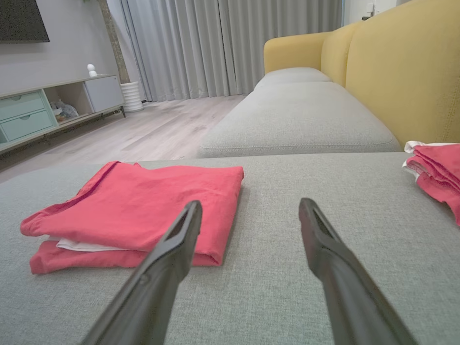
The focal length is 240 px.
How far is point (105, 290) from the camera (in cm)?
21.4
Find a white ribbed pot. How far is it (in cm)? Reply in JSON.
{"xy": [129, 88], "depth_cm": 304.7}
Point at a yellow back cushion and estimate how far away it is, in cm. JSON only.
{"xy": [455, 59], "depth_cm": 46.9}
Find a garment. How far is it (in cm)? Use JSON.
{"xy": [121, 213], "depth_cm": 25.9}
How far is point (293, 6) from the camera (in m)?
3.005
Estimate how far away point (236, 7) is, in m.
3.105
